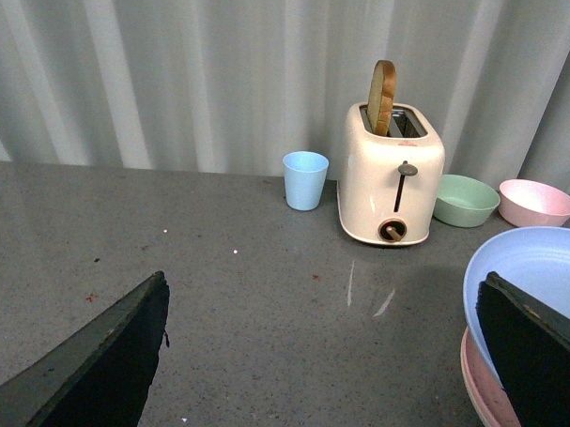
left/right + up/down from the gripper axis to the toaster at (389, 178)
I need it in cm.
The alignment correction needed for the toaster at (389, 178) in the tool frame is 12.9 centimeters to the right and 15.1 centimeters down.

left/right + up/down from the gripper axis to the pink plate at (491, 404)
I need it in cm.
To center the pink plate at (491, 404) on the tool axis, the gripper moves 17.6 centimeters to the right and 25.4 centimeters down.

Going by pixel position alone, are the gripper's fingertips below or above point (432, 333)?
The gripper's fingertips appear above point (432, 333) in the photo.

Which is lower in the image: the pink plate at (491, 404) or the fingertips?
In the image, the pink plate at (491, 404) appears lower than the fingertips.

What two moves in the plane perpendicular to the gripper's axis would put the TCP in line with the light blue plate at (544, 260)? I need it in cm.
Go 24.7 centimeters to the right and 16.2 centimeters down.

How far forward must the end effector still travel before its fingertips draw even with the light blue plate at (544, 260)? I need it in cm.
Approximately 21.7 centimeters.

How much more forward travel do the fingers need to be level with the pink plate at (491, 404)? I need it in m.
Approximately 0.125 meters.

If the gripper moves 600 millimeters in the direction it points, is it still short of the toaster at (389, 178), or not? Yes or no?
No

